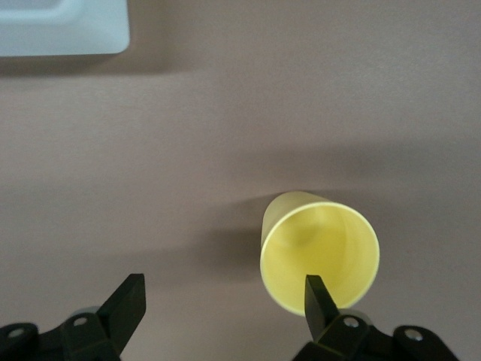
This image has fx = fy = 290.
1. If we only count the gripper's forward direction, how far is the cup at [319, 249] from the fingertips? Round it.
0.09 m.
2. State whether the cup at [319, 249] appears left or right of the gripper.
Right.
